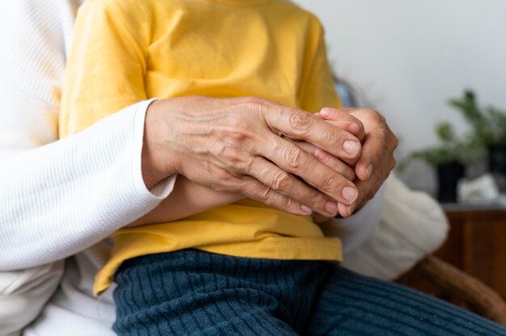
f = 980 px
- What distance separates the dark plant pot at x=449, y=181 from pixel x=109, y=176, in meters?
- Best guess: 1.28 m.
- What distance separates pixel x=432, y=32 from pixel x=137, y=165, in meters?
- Best guess: 1.43 m.
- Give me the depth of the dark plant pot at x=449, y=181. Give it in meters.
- The depth is 1.93 m.
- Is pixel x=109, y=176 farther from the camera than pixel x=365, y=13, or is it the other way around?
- The more distant is pixel x=365, y=13.
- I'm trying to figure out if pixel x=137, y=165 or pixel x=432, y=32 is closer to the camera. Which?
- Pixel x=137, y=165 is closer.
